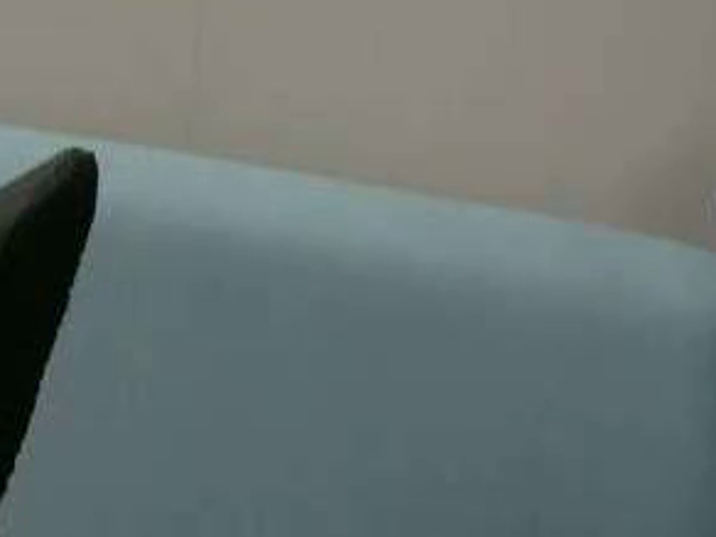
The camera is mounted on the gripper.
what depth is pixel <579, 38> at About 813 millimeters.
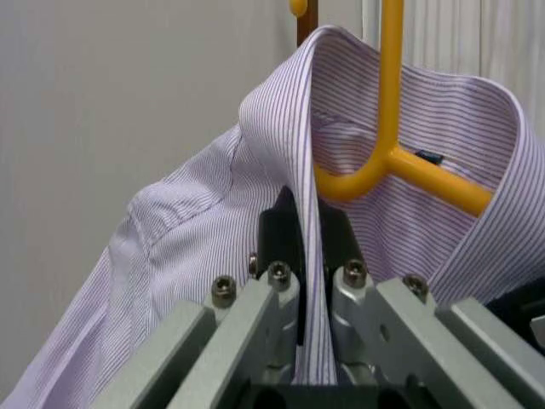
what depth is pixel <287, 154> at About 118 millimeters.
